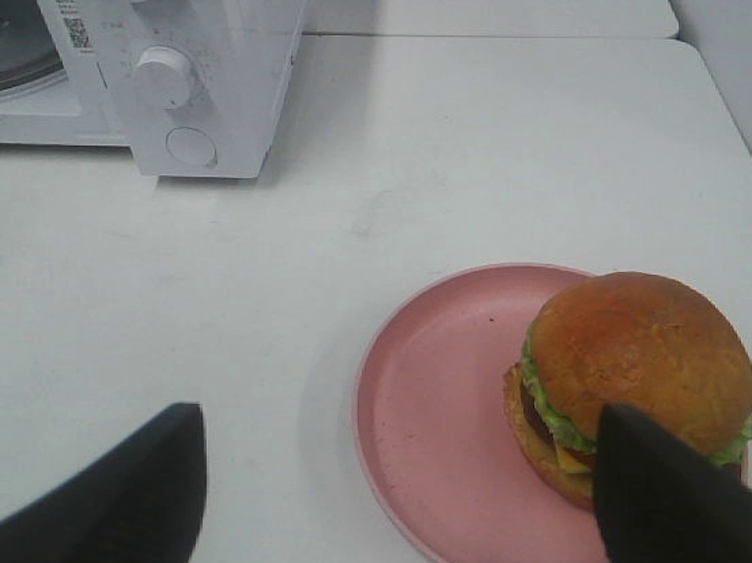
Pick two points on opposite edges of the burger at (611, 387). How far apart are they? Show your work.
Real size ≈ 12.5 cm
Endpoints: (508, 415), (745, 351)
Size in the image = √((745 - 508)² + (415 - 351)²) = 245 px
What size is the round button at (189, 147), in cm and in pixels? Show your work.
Real size ≈ 3.5 cm
Endpoints: (167, 147), (215, 147)
Size in the image = 215 - 167 = 48 px
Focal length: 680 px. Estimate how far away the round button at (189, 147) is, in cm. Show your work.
Distance from the camera = focal length × real size / size in the image = 680 × 3.5 / 48 = 49.6 cm
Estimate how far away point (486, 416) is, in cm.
39.7
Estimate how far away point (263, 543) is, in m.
0.35
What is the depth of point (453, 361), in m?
0.42
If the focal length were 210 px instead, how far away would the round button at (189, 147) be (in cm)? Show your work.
Distance from the camera = focal length × real size / size in the image = 210 × 3.5 / 48 = 15.3 cm
